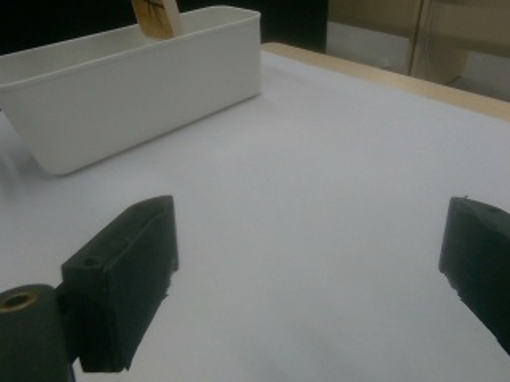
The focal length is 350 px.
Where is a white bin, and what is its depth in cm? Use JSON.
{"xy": [94, 91], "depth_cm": 31.0}
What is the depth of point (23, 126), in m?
0.29
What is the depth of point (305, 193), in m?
0.29
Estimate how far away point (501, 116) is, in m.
0.41
